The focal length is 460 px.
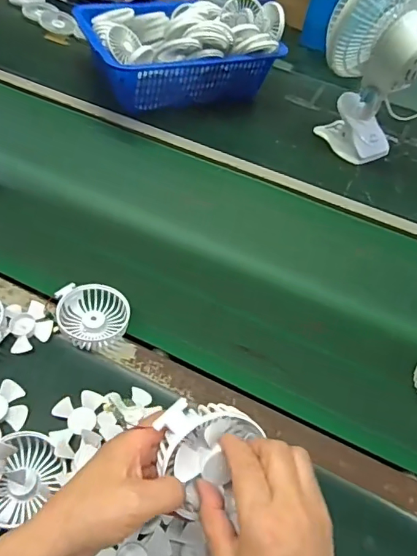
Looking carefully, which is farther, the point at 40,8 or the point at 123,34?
the point at 40,8

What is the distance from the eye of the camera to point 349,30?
0.777 m

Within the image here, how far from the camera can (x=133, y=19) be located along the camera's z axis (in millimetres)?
984

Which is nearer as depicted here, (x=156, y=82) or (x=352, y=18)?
(x=352, y=18)

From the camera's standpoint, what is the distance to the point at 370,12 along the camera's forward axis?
0.761 metres

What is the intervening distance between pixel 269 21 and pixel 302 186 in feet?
1.308

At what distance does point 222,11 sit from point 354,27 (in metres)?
0.350

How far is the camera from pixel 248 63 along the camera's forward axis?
37.59 inches

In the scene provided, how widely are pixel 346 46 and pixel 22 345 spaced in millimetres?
707

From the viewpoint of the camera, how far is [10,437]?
471 millimetres

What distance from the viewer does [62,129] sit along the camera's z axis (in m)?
1.019

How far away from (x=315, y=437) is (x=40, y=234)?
21.02 inches

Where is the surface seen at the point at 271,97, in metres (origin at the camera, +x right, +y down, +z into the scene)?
(0.148, -0.428, 1.111)

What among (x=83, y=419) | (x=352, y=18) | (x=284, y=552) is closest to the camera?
(x=284, y=552)

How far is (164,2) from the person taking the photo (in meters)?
1.116

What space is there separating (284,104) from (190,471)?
948 mm

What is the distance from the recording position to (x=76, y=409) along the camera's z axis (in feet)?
1.694

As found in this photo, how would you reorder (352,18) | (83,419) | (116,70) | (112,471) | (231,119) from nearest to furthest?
(112,471)
(83,419)
(352,18)
(116,70)
(231,119)

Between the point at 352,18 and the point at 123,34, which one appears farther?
the point at 123,34

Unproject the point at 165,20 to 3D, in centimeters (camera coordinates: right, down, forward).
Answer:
(-9.3, -54.4, 98.3)

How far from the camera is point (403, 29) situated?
2.536ft

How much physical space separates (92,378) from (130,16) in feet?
2.651

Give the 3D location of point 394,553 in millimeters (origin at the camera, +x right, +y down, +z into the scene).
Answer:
(187, 278, 467)
